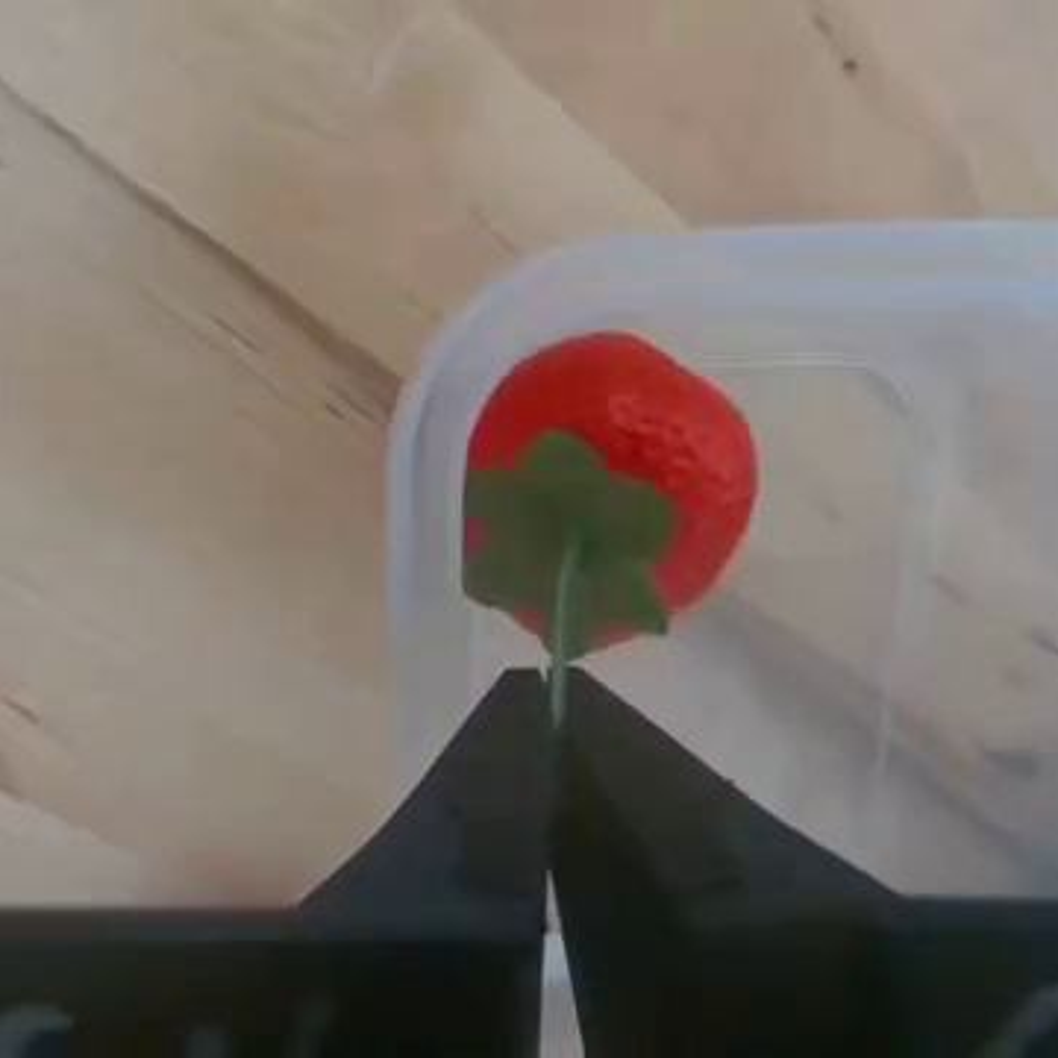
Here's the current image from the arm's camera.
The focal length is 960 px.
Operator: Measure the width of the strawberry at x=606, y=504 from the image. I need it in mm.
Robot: 40
